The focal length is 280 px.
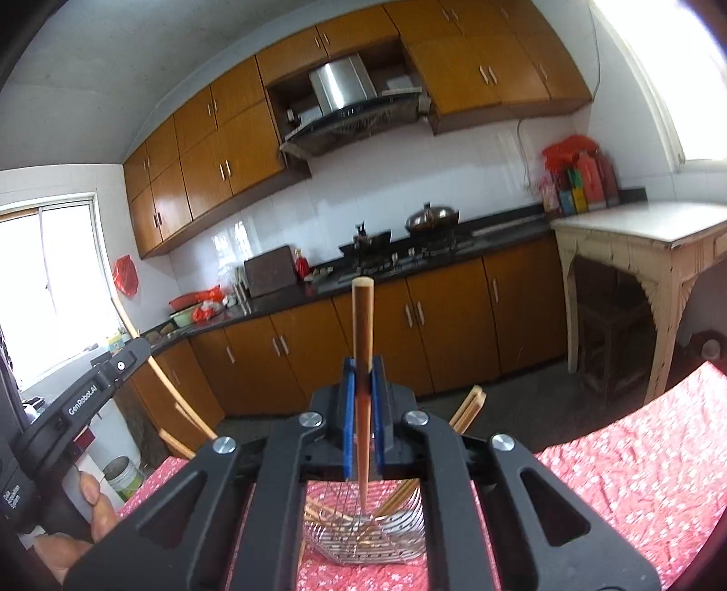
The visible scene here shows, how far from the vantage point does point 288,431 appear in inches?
2.80

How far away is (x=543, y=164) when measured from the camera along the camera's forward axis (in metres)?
1.48

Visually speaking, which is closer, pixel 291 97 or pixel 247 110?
pixel 247 110

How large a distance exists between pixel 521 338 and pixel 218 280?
86.32 inches

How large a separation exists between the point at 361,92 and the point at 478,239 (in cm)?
108.8

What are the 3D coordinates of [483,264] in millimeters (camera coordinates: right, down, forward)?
(565, -150, 1214)

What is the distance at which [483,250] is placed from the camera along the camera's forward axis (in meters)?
1.20

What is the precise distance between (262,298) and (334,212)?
2.551 feet

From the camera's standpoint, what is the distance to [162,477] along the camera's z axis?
0.42 meters

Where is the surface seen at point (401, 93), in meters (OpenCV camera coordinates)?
(0.205, -1.055, 1.167)

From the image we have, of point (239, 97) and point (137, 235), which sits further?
point (137, 235)

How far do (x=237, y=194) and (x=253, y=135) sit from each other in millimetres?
395

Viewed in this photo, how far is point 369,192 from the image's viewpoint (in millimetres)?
1776

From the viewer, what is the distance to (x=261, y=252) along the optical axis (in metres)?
2.04

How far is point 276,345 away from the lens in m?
1.53

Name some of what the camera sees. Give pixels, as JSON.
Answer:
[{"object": "tablecloth", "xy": [636, 468]}, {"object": "wire holder", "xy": [364, 541]}]

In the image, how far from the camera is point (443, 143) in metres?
1.60

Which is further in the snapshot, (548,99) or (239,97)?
(239,97)
